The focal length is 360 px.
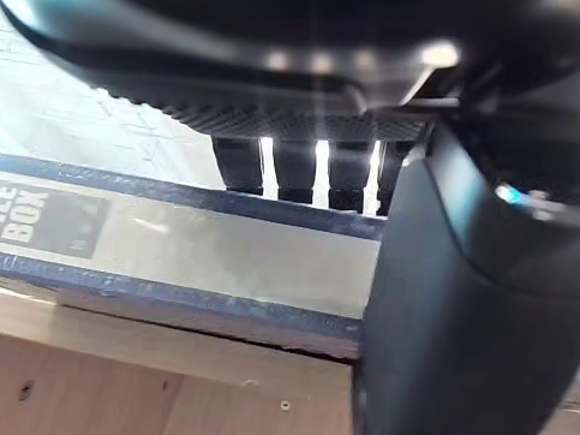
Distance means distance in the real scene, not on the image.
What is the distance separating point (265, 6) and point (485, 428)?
72 mm

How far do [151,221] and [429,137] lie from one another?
0.09 m

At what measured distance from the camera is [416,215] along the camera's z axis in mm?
60

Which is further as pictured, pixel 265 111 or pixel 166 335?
pixel 166 335

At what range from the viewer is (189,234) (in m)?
0.11

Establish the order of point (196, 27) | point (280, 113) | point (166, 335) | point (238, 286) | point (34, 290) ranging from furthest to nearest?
point (166, 335)
point (34, 290)
point (238, 286)
point (280, 113)
point (196, 27)

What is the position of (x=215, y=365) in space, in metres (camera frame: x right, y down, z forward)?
(-0.030, 0.060, 0.148)

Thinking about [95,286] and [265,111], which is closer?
[265,111]

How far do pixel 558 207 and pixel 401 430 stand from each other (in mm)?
47

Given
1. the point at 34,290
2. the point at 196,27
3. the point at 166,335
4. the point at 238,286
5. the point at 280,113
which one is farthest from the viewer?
the point at 166,335

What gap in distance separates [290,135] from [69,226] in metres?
0.08

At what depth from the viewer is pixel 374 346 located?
7.4 cm

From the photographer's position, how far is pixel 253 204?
0.12 m

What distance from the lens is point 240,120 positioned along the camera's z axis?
0.256 ft

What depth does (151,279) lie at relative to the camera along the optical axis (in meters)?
0.11

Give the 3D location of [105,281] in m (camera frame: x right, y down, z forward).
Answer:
(-0.056, 0.019, 0.115)

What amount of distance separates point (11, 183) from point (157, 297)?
6.5 cm

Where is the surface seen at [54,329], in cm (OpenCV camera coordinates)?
(-10.0, 4.8, 16.3)

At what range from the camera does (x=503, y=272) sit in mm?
46

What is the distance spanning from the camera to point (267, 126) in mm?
80

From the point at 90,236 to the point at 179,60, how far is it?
3.34 inches

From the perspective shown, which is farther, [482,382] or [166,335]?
[166,335]

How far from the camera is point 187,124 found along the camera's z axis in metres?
0.08
